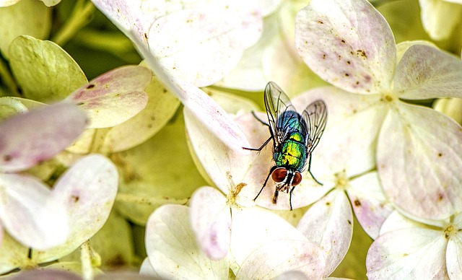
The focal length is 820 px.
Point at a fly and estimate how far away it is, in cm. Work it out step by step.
Location: (290, 138)
Edges: (286, 94), (290, 208)
Size in the image = √((290 - 286)² + (208 - 94)²) = 114 px
Physical size ≈ 1.1 cm
Depth = focal length × physical size / size in the image = 820 × 1.1 / 114 = 7.9 cm
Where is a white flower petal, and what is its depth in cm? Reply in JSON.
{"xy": [84, 200], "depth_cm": 6.6}
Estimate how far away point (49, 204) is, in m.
0.062
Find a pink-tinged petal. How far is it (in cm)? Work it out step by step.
Location: (198, 103)
Edges: (130, 37), (247, 145)
Size in the image = √((247 - 130)² + (145 - 37)²) = 159 px
Physical size ≈ 1.3 cm
Depth = focal length × physical size / size in the image = 820 × 1.3 / 159 = 6.7 cm
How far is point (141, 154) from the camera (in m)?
0.082
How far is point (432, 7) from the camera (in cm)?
8.2
